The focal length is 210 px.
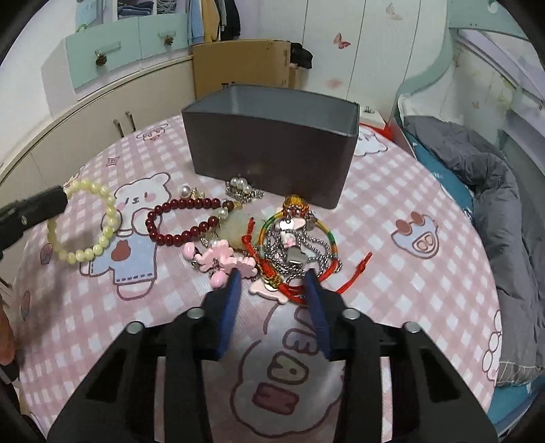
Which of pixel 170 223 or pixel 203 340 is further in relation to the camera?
pixel 170 223

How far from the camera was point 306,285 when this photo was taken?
113mm

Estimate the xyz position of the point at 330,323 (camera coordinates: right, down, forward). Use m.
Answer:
(0.023, 0.040, 0.073)

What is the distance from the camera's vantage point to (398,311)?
114 millimetres

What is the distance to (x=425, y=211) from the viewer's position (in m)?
0.176

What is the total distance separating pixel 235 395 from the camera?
0.083 meters

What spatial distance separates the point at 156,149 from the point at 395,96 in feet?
5.562

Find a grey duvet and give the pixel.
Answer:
(494, 191)

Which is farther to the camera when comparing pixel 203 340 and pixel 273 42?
pixel 273 42

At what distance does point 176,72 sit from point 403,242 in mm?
1114

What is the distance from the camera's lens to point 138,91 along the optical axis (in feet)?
1.960

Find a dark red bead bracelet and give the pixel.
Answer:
(184,222)

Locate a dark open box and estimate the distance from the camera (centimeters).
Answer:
[273,150], 15.5 centimeters

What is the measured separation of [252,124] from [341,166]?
7.2 centimetres

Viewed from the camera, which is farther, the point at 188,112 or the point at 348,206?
the point at 348,206

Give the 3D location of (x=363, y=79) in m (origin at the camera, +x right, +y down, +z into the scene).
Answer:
(0.685, -1.060, 1.193)

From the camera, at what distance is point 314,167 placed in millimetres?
154

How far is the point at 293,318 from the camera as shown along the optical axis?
114mm

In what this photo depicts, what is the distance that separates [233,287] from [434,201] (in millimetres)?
230

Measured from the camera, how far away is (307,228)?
15.6cm
